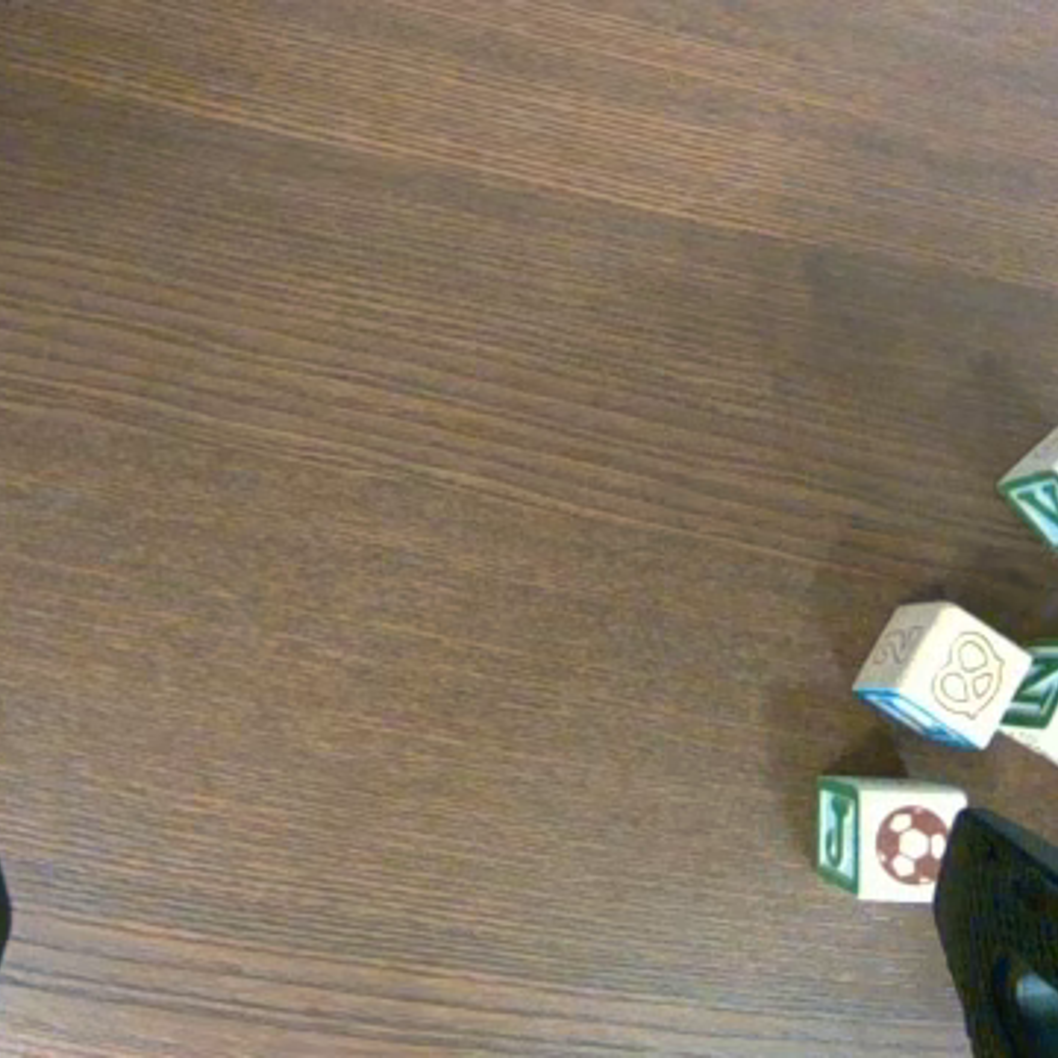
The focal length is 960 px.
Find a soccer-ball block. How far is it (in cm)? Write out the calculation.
Location: (883, 818)
Endpoints: (886, 901), (892, 781)
Size in pixels = √((892 - 886)² + (901 - 781)²) = 120 px
Real size ≈ 3.2 cm
Depth = focal length · real size / size in pixels = 960 · 3.2 / 120 = 25.6 cm
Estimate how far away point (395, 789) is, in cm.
28.3
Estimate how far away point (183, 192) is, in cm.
30.7
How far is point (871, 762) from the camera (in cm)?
29.1
